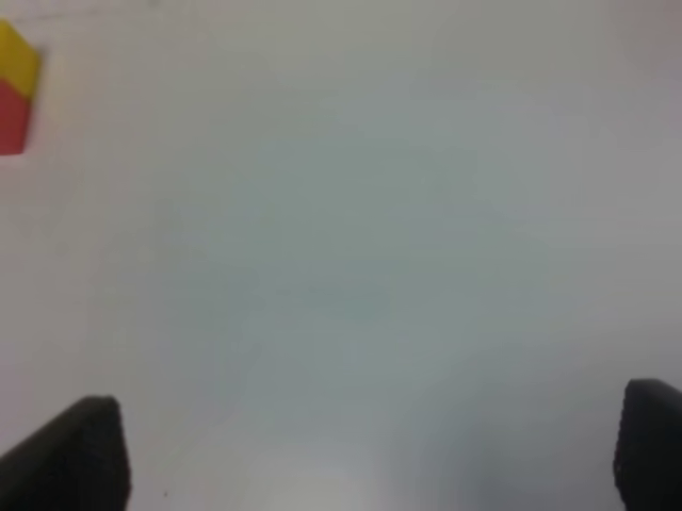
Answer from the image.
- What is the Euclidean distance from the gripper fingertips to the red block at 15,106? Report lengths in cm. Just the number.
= 38.7
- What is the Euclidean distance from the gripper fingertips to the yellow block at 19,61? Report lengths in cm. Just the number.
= 40.6
